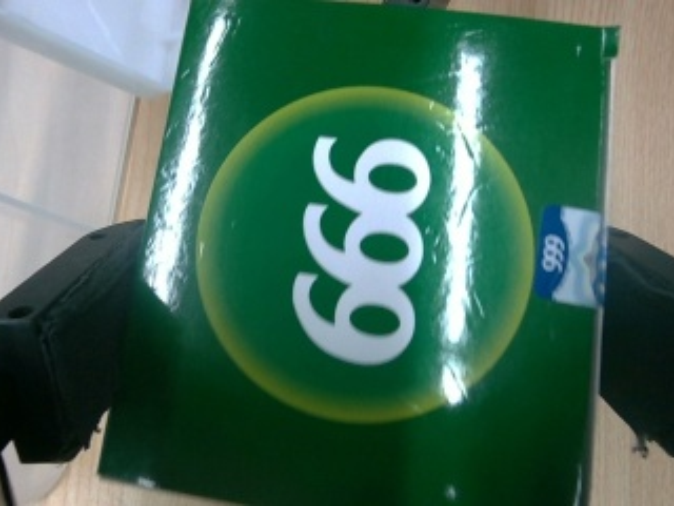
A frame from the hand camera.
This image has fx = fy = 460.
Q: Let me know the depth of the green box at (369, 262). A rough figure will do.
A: It's roughly 0.07 metres from the lens.
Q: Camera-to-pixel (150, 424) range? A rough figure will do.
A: Depth: 0.07 metres.
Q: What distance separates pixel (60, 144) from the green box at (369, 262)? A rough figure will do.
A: Roughly 0.14 metres in a straight line.
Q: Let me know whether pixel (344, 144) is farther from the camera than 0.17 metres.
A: no
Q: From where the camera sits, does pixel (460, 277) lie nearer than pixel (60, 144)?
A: yes
